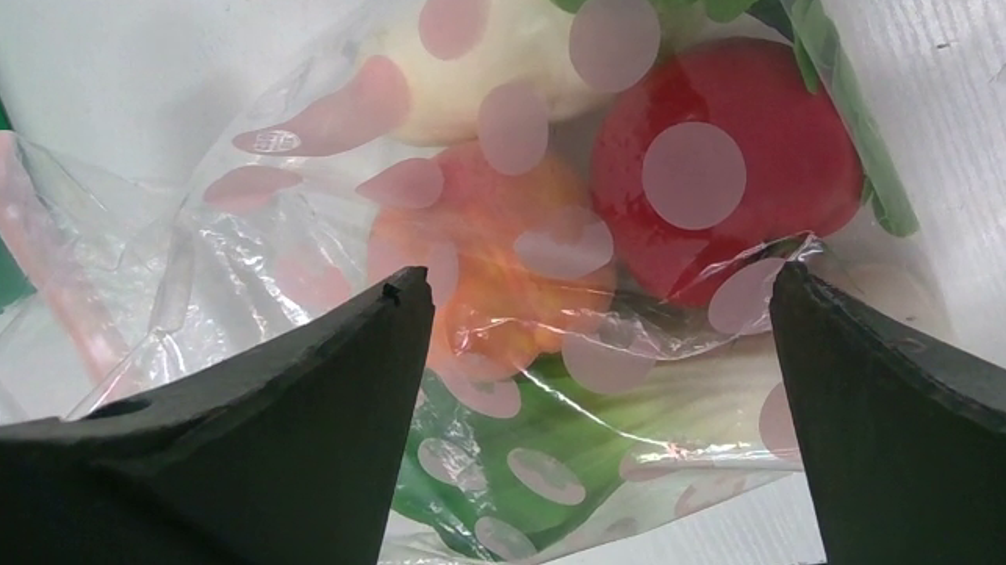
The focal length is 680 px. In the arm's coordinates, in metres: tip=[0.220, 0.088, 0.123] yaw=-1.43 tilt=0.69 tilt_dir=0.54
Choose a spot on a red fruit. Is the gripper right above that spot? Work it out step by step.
Red fruit: pixel (728, 169)
Going straight down, the gripper lands at: (634, 226)
Gap right in the picture ≈ 0.024 m
Gap up in the picture ≈ 0.018 m
Picture right, in the arm's axes = (cos(yaw), sin(yaw)) = (cos(-1.43), sin(-1.43)) = (0.140, -0.990)
Picture up, in the arm's axes = (-sin(yaw), cos(yaw)) = (0.990, 0.140)
Move = gap right · picture right + gap up · picture up = 0.024 · (0.140, -0.990) + 0.018 · (0.990, 0.140) = (0.021, -0.021) m
New position = tip + move = (0.220, 0.088) + (0.021, -0.021) = (0.241, 0.067) m
Length of the move = √(0.021² + (-0.021)²) = 0.030 m
Lined up (within 0.02 m)? 0.030 ≥ 0.02, so no
